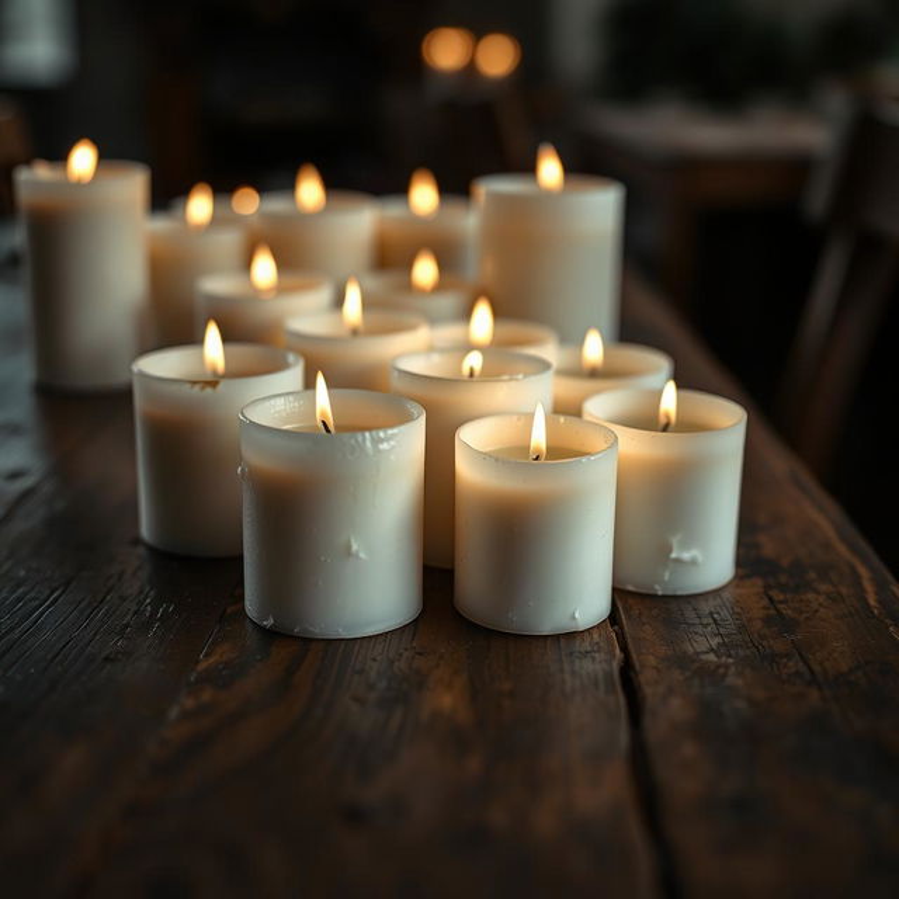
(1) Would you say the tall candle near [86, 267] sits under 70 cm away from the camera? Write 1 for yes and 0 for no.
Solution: 0
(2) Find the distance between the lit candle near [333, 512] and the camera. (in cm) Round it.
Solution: About 75 cm from the camera.
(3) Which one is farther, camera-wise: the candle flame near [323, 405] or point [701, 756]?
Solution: The candle flame near [323, 405] is deeper.
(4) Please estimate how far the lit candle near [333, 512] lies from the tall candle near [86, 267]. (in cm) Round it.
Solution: Looks like 39 cm.
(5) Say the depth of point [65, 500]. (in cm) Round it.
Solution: That's 92 cm.
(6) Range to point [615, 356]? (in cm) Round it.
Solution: Somewhere near 94 cm.
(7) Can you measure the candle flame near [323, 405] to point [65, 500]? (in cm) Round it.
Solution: About 20 cm apart.
